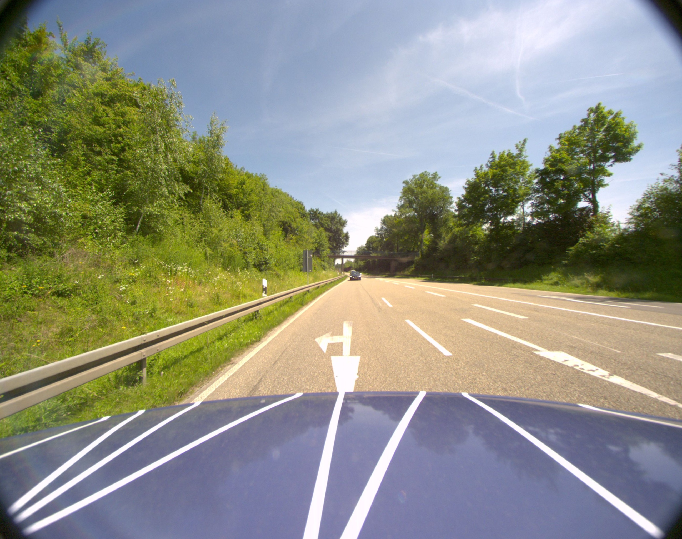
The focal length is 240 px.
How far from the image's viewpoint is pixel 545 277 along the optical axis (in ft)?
67.6

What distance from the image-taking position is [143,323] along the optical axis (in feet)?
20.8

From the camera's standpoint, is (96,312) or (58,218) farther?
(58,218)

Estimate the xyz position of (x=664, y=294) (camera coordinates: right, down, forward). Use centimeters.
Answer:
(1736, 120, 1291)

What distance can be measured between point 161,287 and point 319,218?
6867 cm

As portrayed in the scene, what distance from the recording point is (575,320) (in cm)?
727

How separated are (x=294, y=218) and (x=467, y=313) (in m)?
48.5

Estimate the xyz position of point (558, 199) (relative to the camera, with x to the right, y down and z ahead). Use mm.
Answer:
(22850, -7622, 25277)

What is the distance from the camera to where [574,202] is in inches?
797

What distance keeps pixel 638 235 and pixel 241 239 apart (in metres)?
28.0

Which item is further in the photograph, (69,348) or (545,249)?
(545,249)

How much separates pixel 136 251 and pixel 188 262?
6.44ft

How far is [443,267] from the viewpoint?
4264 centimetres

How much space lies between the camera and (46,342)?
4722 millimetres

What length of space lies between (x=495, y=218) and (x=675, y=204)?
12.0 metres

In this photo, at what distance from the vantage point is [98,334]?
528cm

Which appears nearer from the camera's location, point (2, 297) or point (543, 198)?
point (2, 297)

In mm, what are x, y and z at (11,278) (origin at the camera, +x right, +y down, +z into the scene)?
(-7605, 155, 5503)

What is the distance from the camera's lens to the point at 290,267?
92.9 feet

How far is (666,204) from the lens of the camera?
47.8 ft

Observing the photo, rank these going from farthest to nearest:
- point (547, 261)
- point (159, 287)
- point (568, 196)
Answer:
1. point (547, 261)
2. point (568, 196)
3. point (159, 287)

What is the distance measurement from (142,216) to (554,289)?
26.1 metres

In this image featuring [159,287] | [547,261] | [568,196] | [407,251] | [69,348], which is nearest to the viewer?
[69,348]
